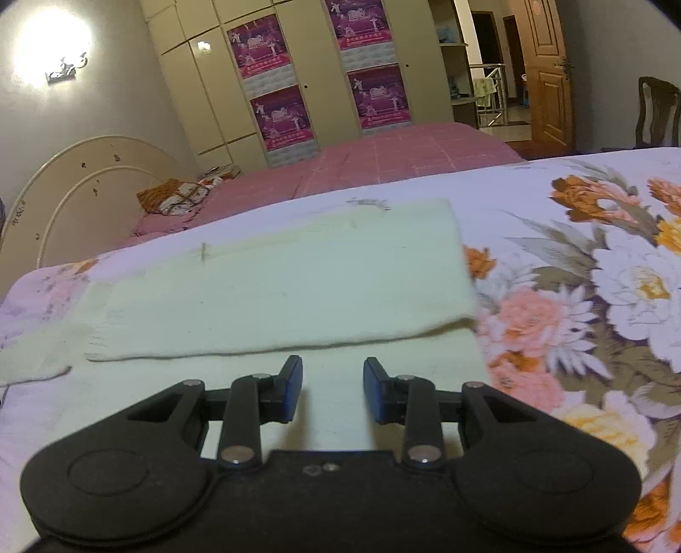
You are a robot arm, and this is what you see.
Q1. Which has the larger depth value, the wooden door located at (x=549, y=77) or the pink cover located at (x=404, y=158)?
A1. The wooden door

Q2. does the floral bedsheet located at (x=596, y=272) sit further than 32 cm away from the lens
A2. No

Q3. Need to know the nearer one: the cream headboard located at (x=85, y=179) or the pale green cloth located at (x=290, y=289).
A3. The pale green cloth

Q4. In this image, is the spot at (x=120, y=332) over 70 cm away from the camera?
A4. No

